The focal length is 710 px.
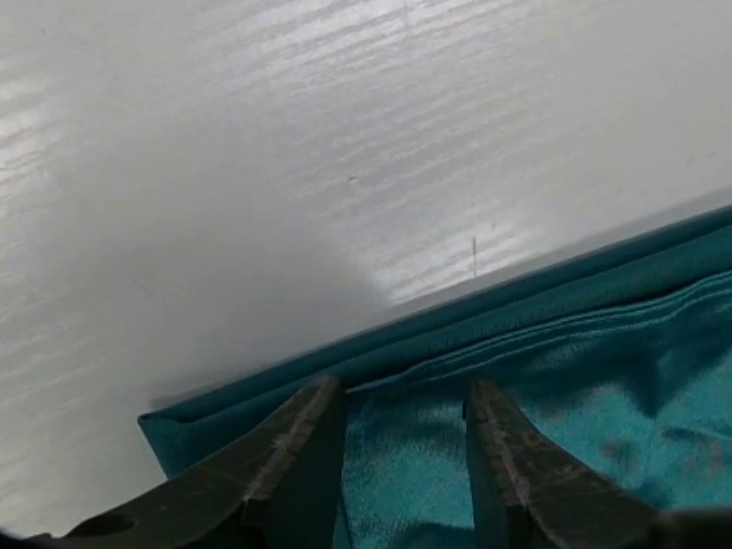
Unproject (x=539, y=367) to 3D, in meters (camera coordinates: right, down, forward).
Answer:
(0.044, 0.024, 0.176)

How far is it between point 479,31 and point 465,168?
0.030 meters

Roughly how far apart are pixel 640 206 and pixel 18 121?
141 millimetres

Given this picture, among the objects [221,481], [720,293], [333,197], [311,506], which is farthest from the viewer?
[720,293]

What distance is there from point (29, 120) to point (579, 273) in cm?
12.4

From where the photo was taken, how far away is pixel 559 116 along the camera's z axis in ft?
0.543

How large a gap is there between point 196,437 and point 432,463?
5.9 centimetres

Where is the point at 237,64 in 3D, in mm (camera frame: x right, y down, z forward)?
(-25, -41, 143)

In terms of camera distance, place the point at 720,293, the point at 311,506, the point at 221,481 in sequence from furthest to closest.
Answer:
the point at 720,293 > the point at 311,506 > the point at 221,481

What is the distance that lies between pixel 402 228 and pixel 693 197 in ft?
0.271

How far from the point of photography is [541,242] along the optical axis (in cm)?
17.2

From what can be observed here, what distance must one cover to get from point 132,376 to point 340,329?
4.5 centimetres

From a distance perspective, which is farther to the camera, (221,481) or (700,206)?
(700,206)

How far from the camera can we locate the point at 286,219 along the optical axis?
6.00 inches

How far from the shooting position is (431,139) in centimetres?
15.7

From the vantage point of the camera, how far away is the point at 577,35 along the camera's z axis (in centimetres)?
16.2

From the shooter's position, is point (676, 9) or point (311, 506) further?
point (676, 9)

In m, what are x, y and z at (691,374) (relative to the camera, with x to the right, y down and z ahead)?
(0.093, 0.029, 0.192)

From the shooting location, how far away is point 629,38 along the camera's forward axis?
166 millimetres

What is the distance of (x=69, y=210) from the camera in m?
0.140

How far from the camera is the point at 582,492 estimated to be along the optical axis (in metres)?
0.082

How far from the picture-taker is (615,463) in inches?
7.57
